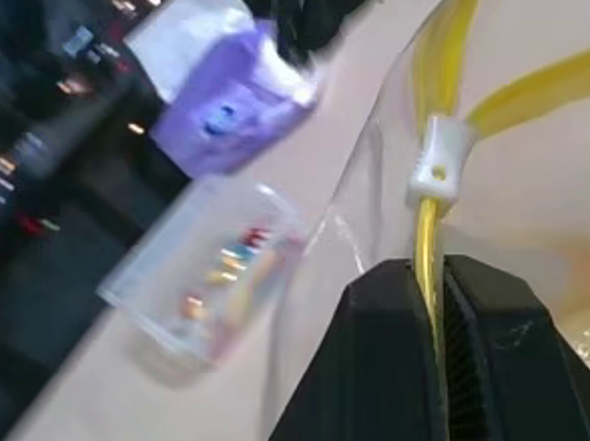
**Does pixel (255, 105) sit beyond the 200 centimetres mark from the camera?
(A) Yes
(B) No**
B

